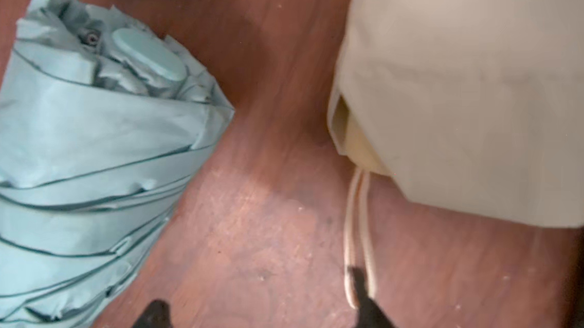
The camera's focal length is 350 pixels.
fingertips to the umbrella @ (x=111, y=114) along approach axis - 0.013 m
TCP correction for the umbrella @ (x=111, y=114) - 0.039 m to the left / 0.053 m up
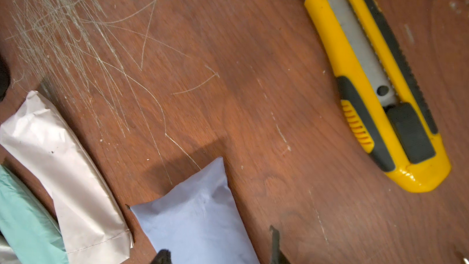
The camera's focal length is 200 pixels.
fingertips to the yellow utility knife @ (x=388, y=115) along approach axis - 0.045 m
TCP correction for the yellow utility knife @ (x=388, y=115) - 0.092 m to the right / 0.055 m up
